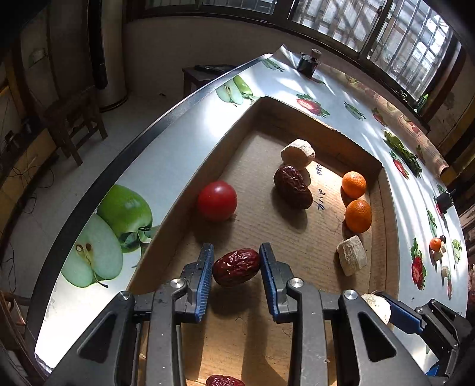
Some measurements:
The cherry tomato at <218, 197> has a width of 3.0 centimeters.
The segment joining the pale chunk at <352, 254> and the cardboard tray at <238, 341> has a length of 11.6 centimeters.
